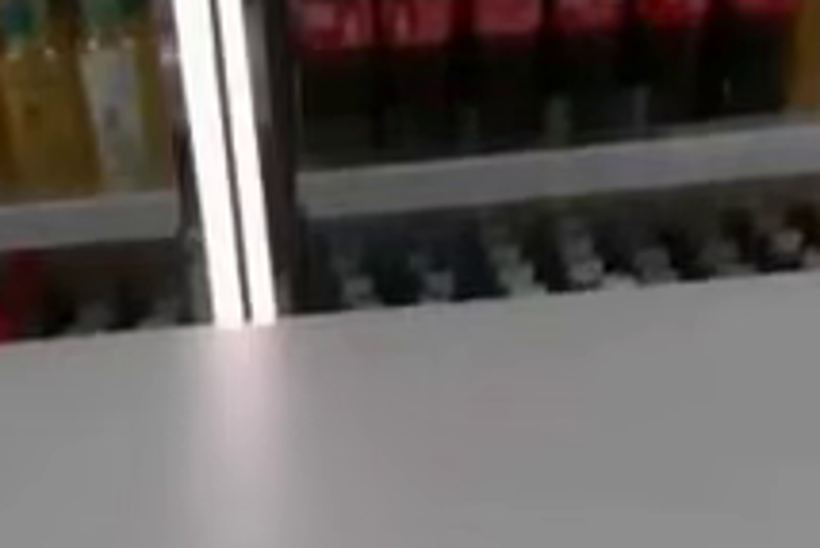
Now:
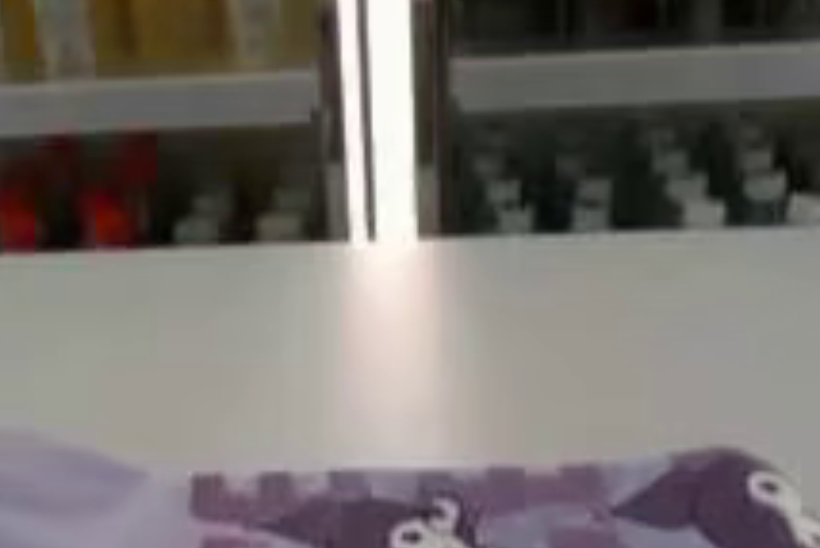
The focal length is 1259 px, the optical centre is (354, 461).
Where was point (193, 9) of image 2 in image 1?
[66, 143]
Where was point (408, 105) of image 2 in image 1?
[260, 214]
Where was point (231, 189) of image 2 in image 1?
[113, 297]
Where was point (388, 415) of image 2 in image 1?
[196, 451]
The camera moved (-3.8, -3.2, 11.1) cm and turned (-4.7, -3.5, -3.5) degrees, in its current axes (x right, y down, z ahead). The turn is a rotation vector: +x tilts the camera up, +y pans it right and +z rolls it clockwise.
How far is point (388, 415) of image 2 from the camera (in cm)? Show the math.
Match in image 1: (196, 451)
Lens distortion: small
Without the rotation = (196, 451) rotated by (4.7, 3.5, 3.5) degrees = (277, 341)
Shift in x = 277 - 388 = -111 px
Pixels from centre = 277 - 354 = -77 px
Depth = (focal length * move right - pixels from centre * move ahead) / shift = (1259 * (-3.8) - (-77) * 11.1) / (-111) = (-4784.2 - (-854.7)) / (-111) = -3929.5 / (-111) = 35.4 cm
